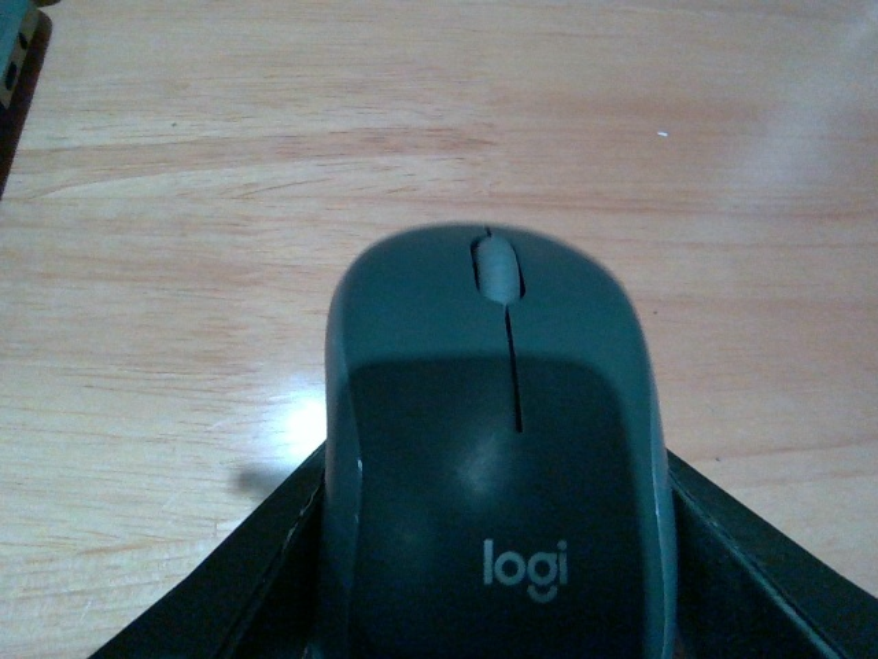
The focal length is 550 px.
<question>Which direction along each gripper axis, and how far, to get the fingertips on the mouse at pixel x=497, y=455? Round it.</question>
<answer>0cm right, then 2cm up, then 2cm back</answer>
